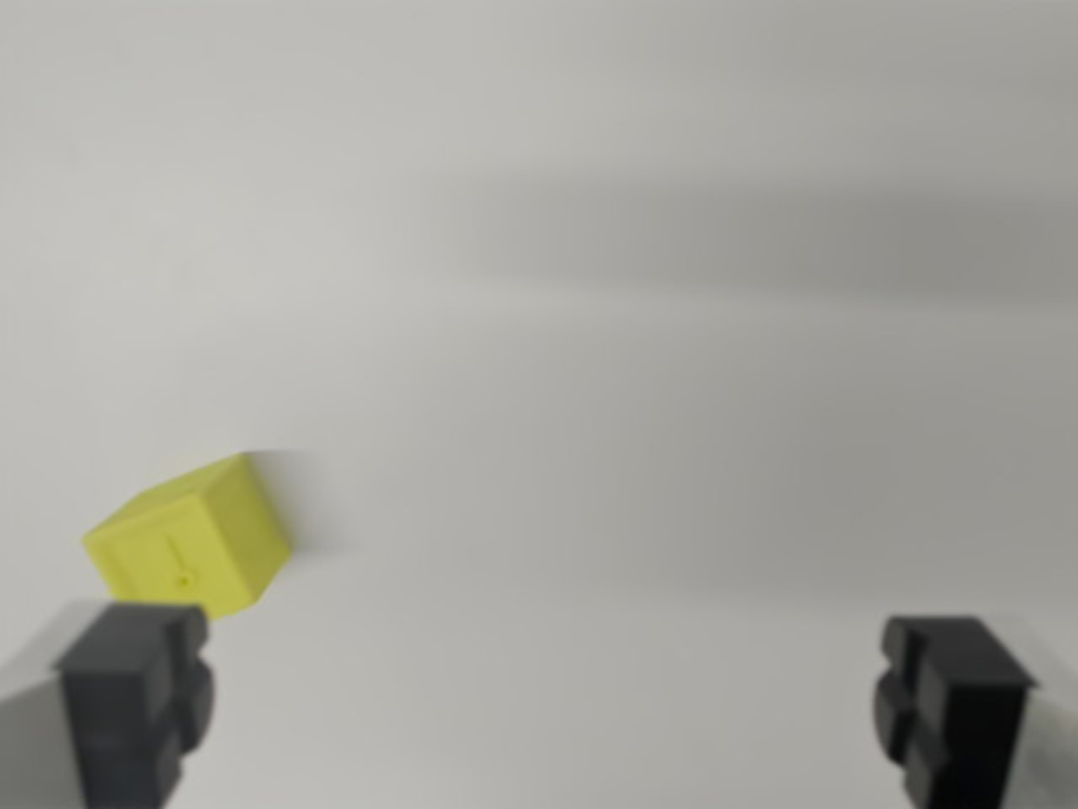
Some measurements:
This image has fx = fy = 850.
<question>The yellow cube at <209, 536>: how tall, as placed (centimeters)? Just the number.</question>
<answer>5.1</answer>
